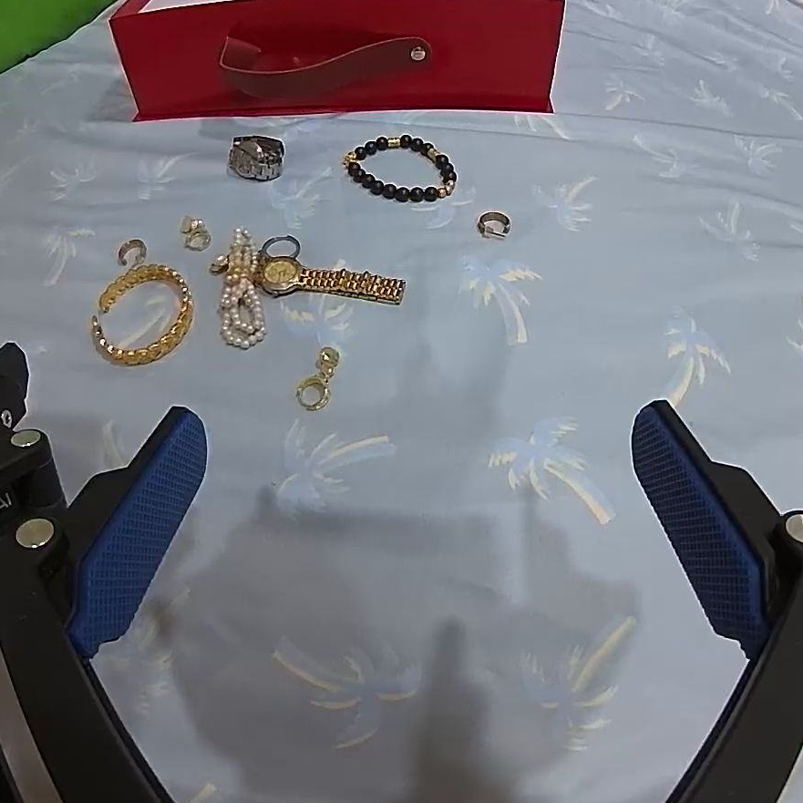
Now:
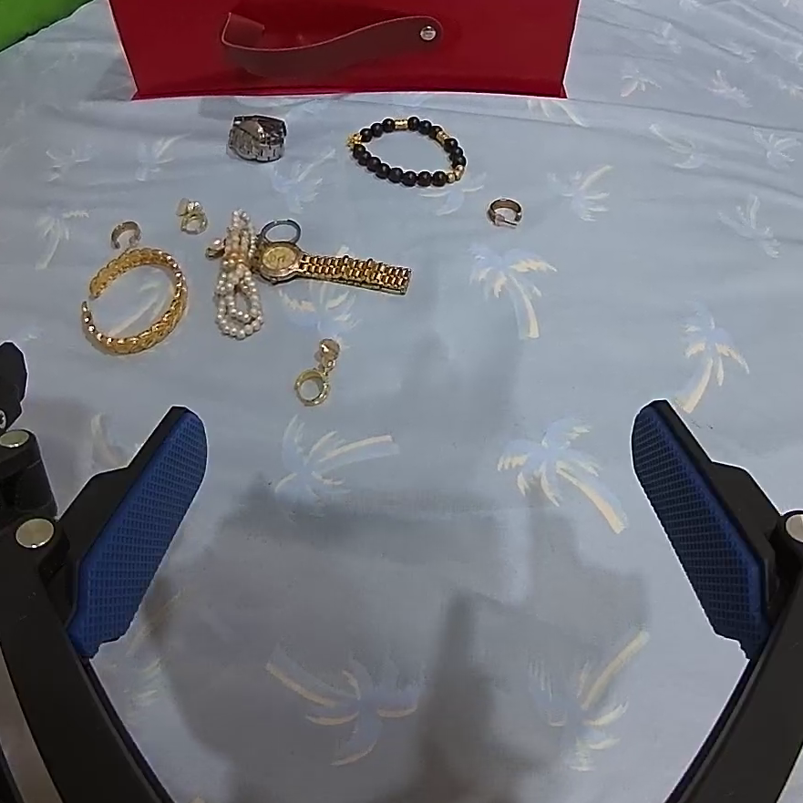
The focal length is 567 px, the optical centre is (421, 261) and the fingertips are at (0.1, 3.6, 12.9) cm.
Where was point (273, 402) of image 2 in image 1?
[276, 408]
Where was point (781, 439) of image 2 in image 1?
[761, 434]
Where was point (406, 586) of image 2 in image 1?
[404, 579]
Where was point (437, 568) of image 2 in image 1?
[433, 561]
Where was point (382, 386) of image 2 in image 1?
[378, 392]
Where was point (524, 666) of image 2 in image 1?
[516, 653]
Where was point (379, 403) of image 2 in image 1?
[376, 407]
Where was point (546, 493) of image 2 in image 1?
[535, 488]
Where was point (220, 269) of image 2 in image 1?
[224, 283]
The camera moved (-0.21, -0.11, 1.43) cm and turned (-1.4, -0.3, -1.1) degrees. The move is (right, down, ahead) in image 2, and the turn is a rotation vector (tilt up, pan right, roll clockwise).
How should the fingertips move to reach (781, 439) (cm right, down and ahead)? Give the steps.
Same point in image 1: (761, 434)
Lens distortion: too large to triangulate
Estimated depth ≈ 20.4 cm
Right of the camera ≈ 15.9 cm
Down from the camera ≈ 7.9 cm
From the fingertips = (right, down, depth) - fingertips = (15.9, 7.9, 20.4) - (0.1, 3.6, 12.9) = (15.8, 4.3, 7.5) cm
Would closing now pinch that exact spot? no
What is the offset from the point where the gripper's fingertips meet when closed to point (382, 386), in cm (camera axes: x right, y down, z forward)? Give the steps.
Same point in image 1: (378, 392)
Lens distortion: small
Without the rotation = (378, 392) rotated by (1.4, 0.3, 1.1) degrees = (379, 377)
Shift in y = 377 - 386 = -9 px, too small to triangulate
Estimated depth ≈ 22.8 cm
Right of the camera ≈ -1.6 cm
Down from the camera ≈ 5.2 cm
From the fingertips = (right, down, depth) - fingertips = (-1.6, 5.2, 22.8) - (0.1, 3.6, 12.9) = (-1.7, 1.6, 9.9) cm
Would closing now pinch that exact spot? no
